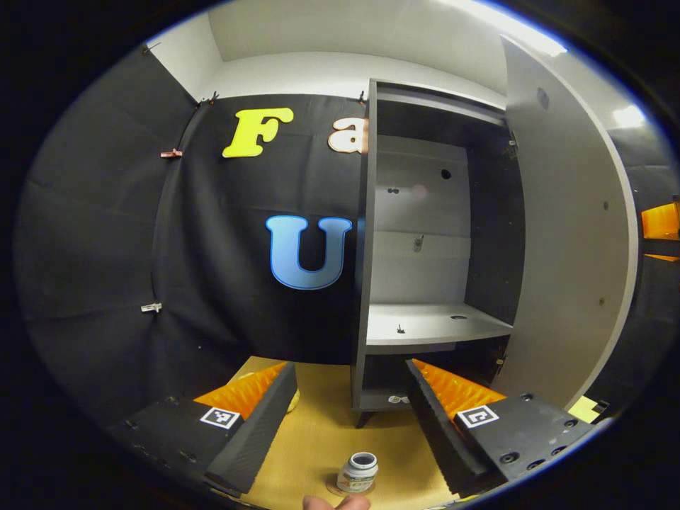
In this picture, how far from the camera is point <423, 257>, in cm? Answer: 67 centimetres
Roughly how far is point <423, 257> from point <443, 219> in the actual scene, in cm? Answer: 16 centimetres
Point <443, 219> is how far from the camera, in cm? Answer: 67 centimetres
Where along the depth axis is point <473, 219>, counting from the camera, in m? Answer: 0.65 metres
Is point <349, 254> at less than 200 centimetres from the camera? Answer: yes
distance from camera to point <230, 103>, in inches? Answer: 31 inches
